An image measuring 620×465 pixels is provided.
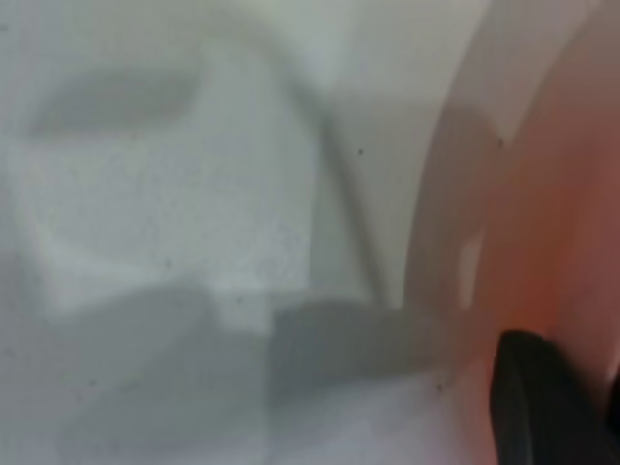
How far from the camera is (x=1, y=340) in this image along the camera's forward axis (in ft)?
0.27

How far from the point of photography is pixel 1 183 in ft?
0.26
